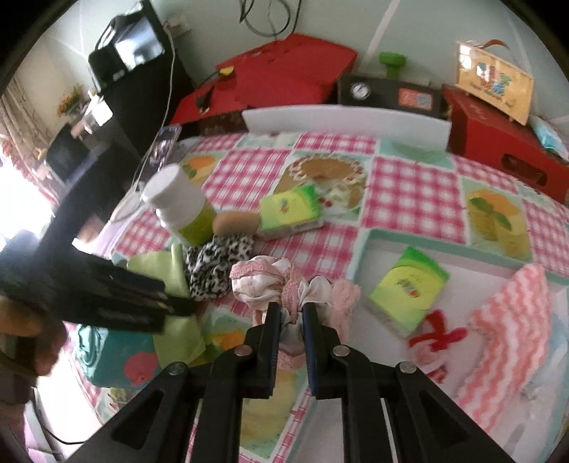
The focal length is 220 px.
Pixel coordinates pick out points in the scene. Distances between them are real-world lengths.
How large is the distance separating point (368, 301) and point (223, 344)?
13.6cm

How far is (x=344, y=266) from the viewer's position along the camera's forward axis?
202mm

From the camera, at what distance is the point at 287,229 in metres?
0.23

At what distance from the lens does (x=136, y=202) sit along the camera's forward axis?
14.57 inches

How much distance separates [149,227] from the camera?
30.9 centimetres

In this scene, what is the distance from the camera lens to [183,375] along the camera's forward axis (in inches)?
2.38

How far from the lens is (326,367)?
7.1 cm

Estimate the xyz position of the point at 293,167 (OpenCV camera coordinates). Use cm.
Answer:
(0.8, -11.7, 29.1)

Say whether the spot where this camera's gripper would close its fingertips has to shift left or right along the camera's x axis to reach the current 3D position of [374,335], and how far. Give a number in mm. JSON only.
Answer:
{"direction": "right", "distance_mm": 69}

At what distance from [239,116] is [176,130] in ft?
0.77

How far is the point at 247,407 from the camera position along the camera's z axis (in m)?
0.15

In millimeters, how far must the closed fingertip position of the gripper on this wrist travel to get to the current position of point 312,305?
23

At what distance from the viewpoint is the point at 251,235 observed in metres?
0.23

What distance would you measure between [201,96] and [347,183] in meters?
0.47

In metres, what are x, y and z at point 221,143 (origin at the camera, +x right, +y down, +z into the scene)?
(-0.134, -0.213, 0.383)

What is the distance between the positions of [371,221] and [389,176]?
78 millimetres

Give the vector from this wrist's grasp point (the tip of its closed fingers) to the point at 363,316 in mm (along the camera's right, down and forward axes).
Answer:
(62, 19, 40)

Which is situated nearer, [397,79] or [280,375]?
[280,375]

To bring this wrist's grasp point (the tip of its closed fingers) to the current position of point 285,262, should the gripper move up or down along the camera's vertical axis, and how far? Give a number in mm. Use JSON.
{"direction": "up", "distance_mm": 29}

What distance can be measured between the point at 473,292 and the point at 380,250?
0.11 meters

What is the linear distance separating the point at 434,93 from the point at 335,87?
17.6 cm

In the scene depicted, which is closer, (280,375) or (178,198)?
(280,375)

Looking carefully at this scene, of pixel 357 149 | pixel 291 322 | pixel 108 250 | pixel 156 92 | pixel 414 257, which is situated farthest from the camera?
pixel 156 92

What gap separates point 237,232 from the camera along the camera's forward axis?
0.22 meters

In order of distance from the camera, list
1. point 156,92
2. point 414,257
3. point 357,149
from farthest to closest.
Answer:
point 156,92 → point 357,149 → point 414,257

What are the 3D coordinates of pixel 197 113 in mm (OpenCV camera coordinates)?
(-246, -370, 468)

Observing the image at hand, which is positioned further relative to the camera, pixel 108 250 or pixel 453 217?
pixel 108 250
